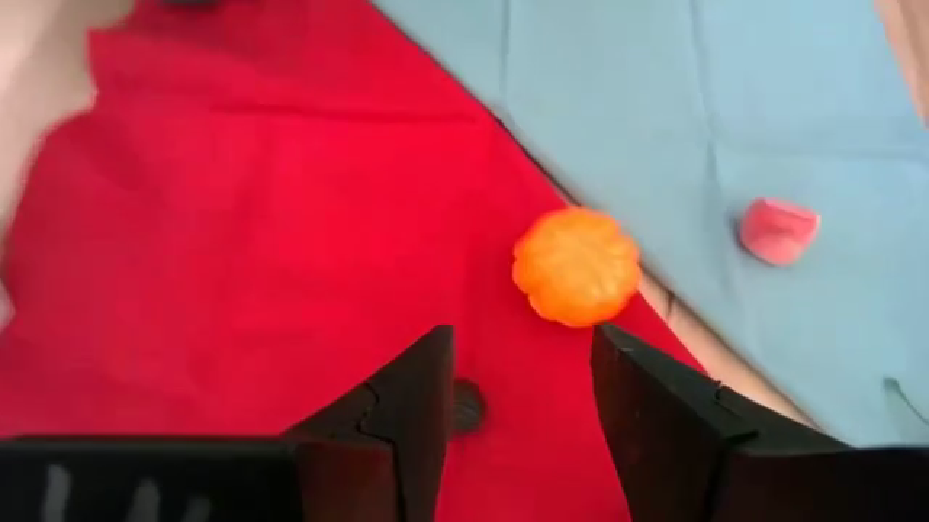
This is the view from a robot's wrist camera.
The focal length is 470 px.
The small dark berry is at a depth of 7.1 inches.
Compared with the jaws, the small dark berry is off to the left.
